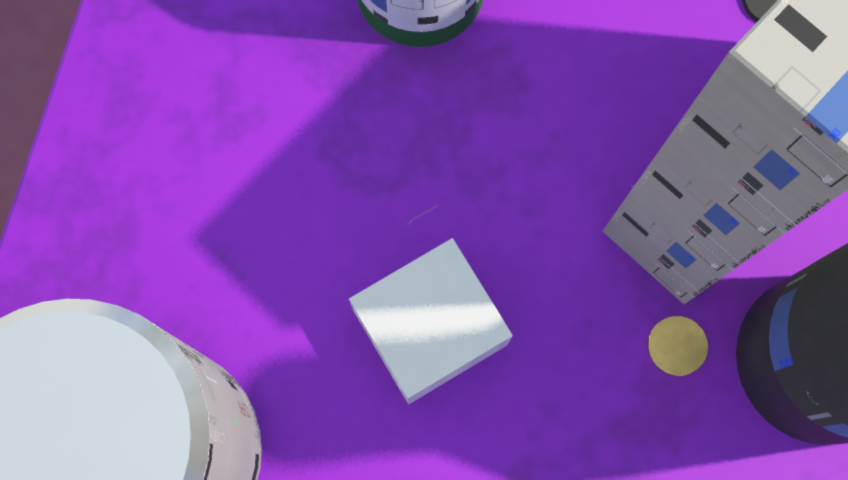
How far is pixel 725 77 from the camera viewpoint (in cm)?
25.8

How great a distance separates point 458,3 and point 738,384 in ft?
0.54

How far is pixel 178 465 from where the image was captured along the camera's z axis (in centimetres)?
29.4

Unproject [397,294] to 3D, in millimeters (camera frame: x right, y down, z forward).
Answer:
(-9, 18, 388)

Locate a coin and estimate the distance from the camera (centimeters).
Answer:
[677,345], 40.9 centimeters

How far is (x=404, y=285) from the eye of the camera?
1.274 feet

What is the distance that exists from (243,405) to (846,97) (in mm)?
214

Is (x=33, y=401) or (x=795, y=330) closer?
(x=33, y=401)

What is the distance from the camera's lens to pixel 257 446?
388mm

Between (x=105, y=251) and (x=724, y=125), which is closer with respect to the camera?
(x=724, y=125)

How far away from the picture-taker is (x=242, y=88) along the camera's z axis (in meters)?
0.43

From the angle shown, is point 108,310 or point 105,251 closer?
point 108,310

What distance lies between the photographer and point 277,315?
41.3 centimetres

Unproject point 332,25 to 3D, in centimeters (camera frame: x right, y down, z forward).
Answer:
(-3.4, -8.0, 43.6)

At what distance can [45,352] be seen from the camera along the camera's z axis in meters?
0.30

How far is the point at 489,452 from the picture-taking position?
1.322 feet

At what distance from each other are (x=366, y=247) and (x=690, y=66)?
0.14m

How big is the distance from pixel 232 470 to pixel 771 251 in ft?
0.68
